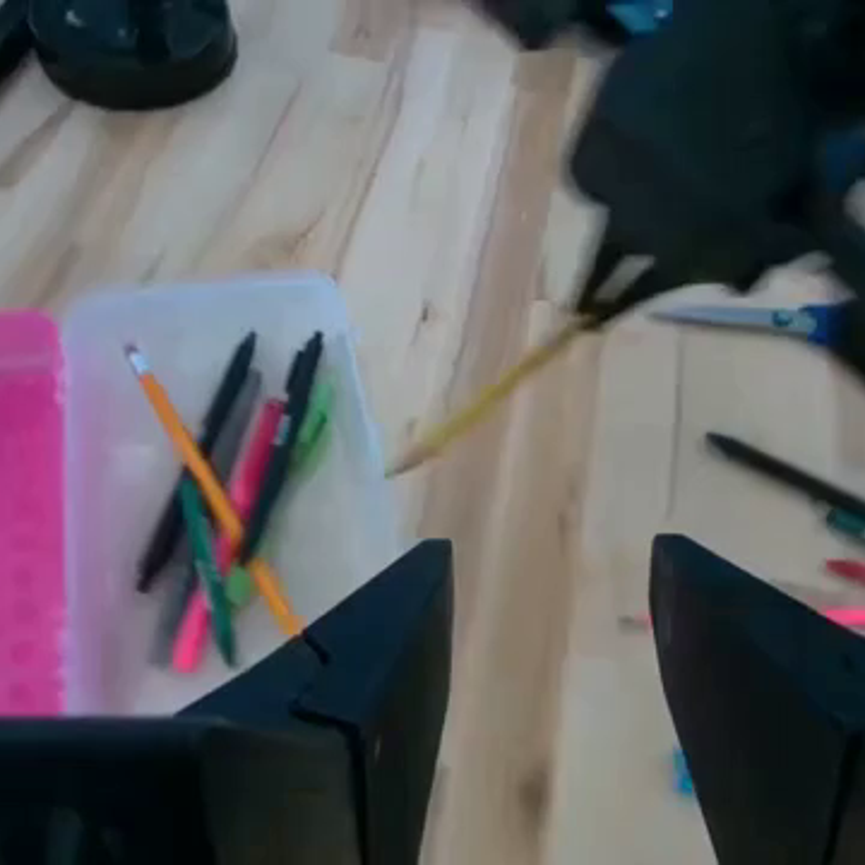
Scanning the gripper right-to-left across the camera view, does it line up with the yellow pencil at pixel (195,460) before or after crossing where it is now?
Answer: after
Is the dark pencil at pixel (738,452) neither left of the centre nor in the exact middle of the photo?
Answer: yes
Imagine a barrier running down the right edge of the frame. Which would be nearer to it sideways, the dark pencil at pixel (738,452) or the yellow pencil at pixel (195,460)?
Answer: the dark pencil
